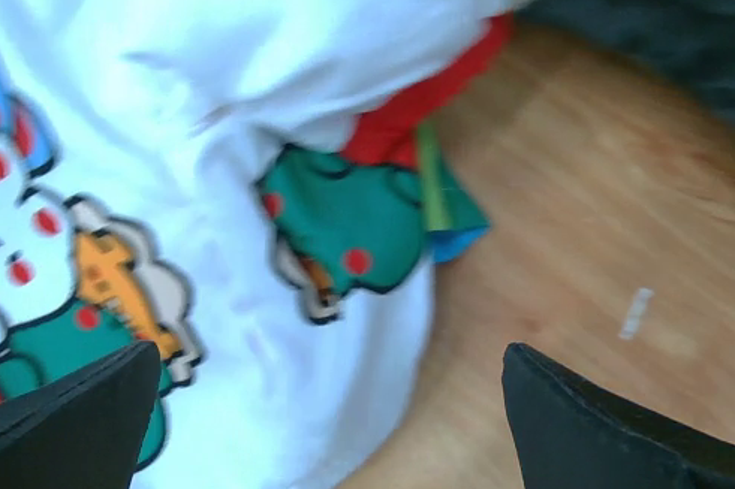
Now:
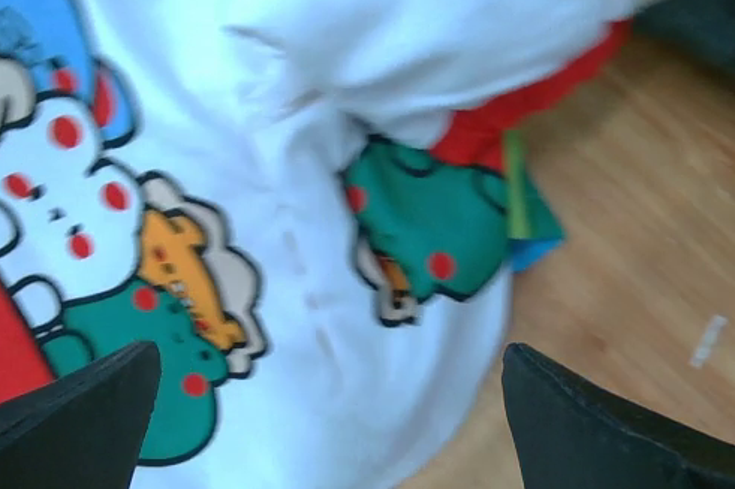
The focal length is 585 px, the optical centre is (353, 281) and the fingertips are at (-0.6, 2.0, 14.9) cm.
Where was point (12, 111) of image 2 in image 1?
out of view
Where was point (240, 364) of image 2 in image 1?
[181, 372]
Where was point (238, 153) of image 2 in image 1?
[153, 171]
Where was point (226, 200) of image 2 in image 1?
[149, 216]
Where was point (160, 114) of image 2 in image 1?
[78, 140]
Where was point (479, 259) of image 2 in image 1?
[397, 252]
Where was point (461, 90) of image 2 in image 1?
[355, 93]
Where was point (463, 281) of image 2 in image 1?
[382, 274]
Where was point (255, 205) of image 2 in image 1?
[176, 219]
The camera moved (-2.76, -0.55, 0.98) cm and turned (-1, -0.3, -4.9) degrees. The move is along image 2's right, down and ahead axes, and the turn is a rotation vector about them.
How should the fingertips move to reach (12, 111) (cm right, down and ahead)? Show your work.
Same point in image 1: out of view, so can't triangulate
Estimated depth ≈ 21.2 cm
Right of the camera ≈ -12.5 cm
Down from the camera ≈ -6.3 cm
Offset = (right, down, depth) - fingertips = (-12.5, -6.3, 21.2) - (-0.6, 2.0, 14.9) = (-11.9, -8.3, 6.3) cm
Is that point where the fingertips would close? no
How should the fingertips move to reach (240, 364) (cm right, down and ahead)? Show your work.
Same point in image 1: (181, 372)
Lens distortion: small
Without the rotation = (181, 372) rotated by (1, 0.3, 4.9) degrees = (178, 347)
Shift in x = 178 - 240 = -62 px
Pixels from centre = 178 - 353 = -175 px
Depth = (focal length · move right - pixels from centre · move ahead) / shift = (585 · (-2.76) - (-175) · 0.98) / (-62) = (-1614.6 - (-171.5)) / (-62) = -1443.1 / (-62) = 23.3 cm
Right of the camera = (x - centre x) · depth / focal length = (240 - 353) · 23.3 / 585 = -4.5 cm
Down from the camera = (y - centre y) · depth / focal length = (364 - 281) · 23.3 / 585 = 3.3 cm
Offset = (right, down, depth) - fingertips = (-4.5, 3.3, 23.3) - (-0.6, 2.0, 14.9) = (-3.9, 1.3, 8.4) cm
Is that point where the fingertips would close? no
